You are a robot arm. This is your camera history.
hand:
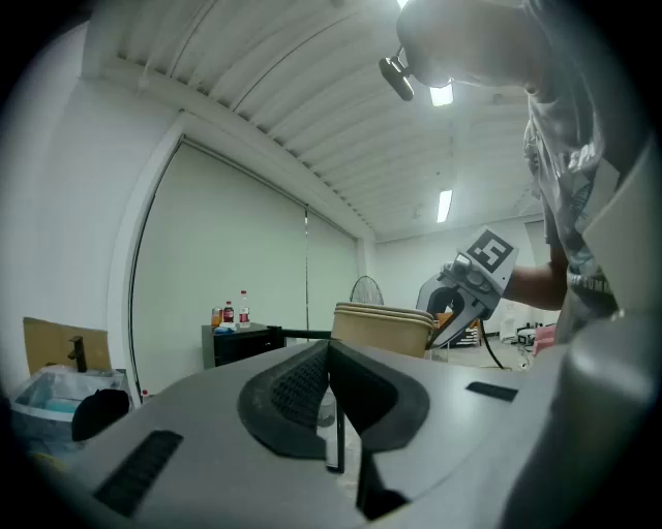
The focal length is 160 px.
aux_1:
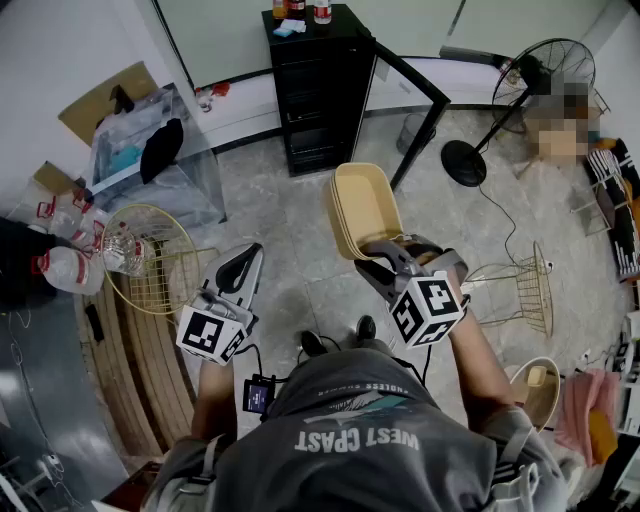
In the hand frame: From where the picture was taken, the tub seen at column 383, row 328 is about 20 cm away.
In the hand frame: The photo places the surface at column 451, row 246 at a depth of 331 cm.
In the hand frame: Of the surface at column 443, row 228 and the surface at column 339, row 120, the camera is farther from the surface at column 443, row 228.
